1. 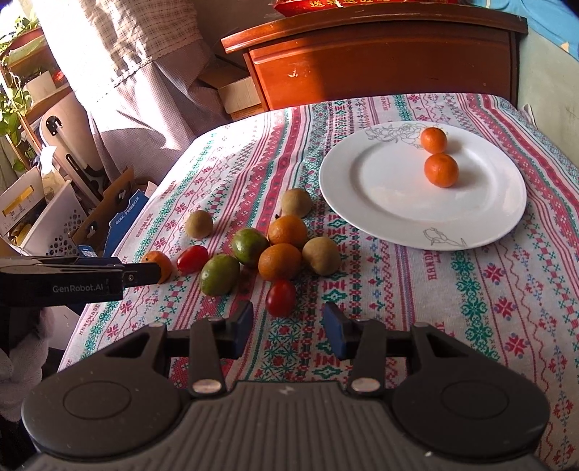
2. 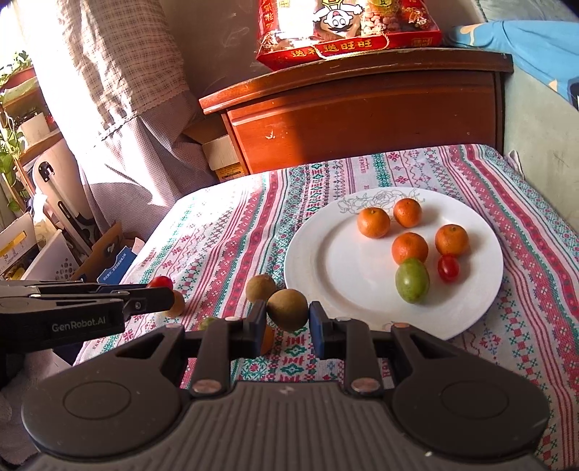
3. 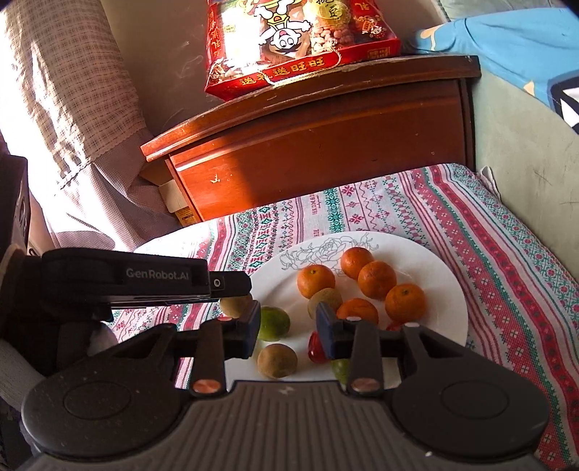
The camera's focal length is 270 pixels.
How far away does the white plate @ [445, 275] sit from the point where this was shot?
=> Depth: 19.5 cm.
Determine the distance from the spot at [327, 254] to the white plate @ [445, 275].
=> 11.9 cm or so.
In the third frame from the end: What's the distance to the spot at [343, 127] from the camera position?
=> Roughly 33.4 cm from the viewpoint.
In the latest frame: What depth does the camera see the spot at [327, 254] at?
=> Somewhere near 27.2 cm.
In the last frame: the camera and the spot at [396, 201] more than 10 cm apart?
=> Yes.
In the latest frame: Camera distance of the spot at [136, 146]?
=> About 55.5 cm.
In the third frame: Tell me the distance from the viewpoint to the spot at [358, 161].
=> Its depth is about 34.7 cm.
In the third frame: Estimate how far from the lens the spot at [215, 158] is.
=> I'd say 37.0 cm.
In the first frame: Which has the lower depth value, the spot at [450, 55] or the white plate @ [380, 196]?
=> I'd say the white plate @ [380, 196].
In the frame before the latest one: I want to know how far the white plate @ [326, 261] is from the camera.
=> The white plate @ [326, 261] sits about 25.6 cm away.
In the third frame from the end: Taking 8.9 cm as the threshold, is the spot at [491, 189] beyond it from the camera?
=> Yes.
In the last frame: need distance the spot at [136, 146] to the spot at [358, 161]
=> ~52.3 cm
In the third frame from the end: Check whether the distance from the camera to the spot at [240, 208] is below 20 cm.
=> No.
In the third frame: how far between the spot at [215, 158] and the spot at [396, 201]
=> The distance is about 25.6 cm.
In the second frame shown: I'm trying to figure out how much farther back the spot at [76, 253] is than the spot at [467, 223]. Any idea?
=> By about 43.3 cm.
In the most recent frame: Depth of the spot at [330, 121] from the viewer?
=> 31.6 cm, roughly.
